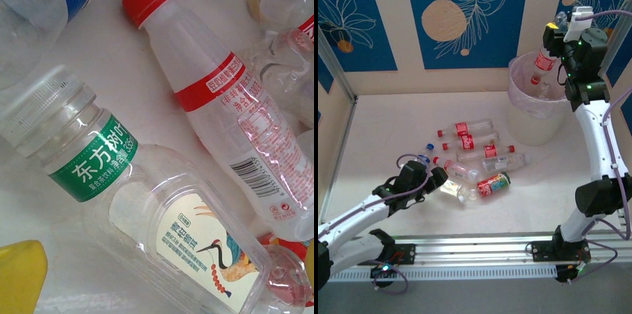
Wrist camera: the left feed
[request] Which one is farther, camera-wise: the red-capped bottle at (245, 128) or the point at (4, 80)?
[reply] the red-capped bottle at (245, 128)
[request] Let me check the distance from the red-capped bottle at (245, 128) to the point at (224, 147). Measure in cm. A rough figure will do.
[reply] 2 centimeters
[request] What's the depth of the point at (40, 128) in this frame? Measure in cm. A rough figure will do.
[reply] 10 centimeters
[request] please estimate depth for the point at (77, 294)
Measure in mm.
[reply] 155 millimeters
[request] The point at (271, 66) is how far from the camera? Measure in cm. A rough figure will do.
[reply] 18 centimeters
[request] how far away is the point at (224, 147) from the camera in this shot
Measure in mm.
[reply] 167 millimeters
